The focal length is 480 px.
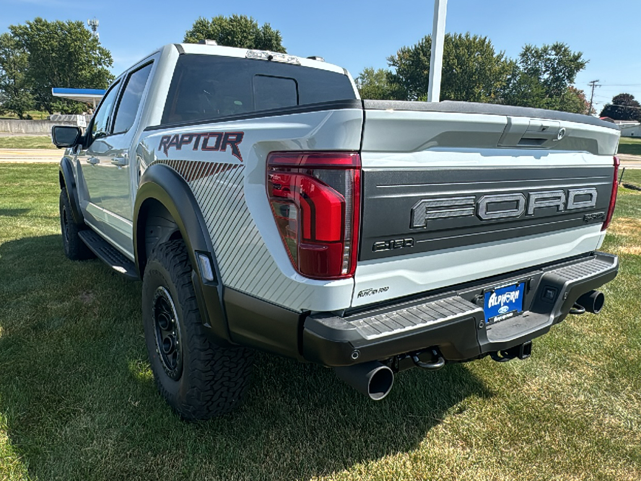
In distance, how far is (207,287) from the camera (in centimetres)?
202

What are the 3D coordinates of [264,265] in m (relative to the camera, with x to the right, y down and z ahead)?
(-0.21, 0.09, 1.78)

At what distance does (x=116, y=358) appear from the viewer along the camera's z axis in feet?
9.79

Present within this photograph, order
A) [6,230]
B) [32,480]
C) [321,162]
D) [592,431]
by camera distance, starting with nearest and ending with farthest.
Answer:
[321,162], [32,480], [592,431], [6,230]

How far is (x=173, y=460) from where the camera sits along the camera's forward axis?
2124 millimetres

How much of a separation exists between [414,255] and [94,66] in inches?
2662

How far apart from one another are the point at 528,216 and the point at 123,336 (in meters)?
2.69

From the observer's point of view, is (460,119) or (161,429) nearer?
(460,119)

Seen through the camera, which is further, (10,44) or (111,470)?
(10,44)

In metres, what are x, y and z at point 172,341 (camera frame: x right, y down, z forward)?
(-0.76, 0.52, 2.44)

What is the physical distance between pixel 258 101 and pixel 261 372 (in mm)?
1883

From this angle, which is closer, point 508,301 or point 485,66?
point 508,301

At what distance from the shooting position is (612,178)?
2750mm

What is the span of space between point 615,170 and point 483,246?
1.25 m

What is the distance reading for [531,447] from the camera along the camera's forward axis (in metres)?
2.32

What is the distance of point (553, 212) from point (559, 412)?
3.66ft

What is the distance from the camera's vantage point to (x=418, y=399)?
2668mm

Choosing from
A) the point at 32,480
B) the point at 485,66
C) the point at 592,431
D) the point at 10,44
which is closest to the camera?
the point at 32,480

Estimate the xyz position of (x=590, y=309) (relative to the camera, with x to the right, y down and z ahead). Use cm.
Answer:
(145, 37, 259)

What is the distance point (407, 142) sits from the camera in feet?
5.58

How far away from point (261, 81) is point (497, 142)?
2010 millimetres

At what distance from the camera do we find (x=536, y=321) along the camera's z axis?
2242mm

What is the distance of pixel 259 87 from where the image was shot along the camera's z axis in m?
3.44
